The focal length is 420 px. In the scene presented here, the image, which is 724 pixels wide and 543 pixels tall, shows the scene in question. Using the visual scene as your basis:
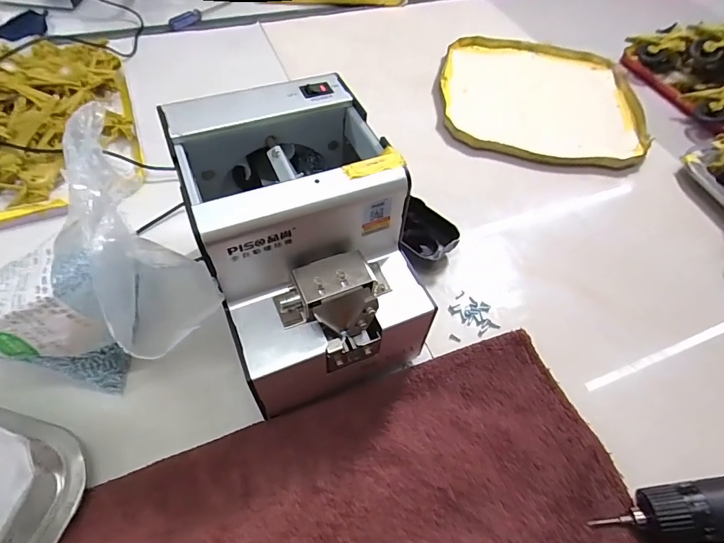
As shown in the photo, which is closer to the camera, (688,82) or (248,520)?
(248,520)

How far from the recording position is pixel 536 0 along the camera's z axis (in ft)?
2.341

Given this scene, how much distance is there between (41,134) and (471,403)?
476mm

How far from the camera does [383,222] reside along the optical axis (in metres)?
0.268

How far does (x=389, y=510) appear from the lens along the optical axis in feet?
0.888

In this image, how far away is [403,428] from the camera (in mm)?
297

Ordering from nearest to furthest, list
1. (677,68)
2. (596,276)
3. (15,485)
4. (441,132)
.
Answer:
(15,485) → (596,276) → (441,132) → (677,68)

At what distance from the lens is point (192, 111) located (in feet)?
0.899

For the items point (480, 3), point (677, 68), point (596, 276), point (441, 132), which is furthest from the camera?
point (480, 3)

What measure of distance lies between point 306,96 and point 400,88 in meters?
0.314

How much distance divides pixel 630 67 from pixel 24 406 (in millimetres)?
783

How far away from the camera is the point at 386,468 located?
284mm

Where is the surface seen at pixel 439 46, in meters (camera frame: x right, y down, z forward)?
(0.108, -0.316, 0.588)

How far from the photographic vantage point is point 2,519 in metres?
0.260

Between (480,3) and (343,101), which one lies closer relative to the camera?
(343,101)

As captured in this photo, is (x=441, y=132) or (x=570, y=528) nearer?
(x=570, y=528)

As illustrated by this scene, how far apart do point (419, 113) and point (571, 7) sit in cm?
40.0

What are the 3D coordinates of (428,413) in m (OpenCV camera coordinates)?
(0.048, 0.104, 0.305)

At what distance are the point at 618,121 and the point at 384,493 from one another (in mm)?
518

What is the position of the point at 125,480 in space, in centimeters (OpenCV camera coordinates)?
(-15.2, 13.4, 27.0)

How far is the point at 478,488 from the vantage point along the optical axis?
0.278 meters

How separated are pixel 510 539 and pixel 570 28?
2.374 ft

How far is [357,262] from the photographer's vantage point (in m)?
0.261
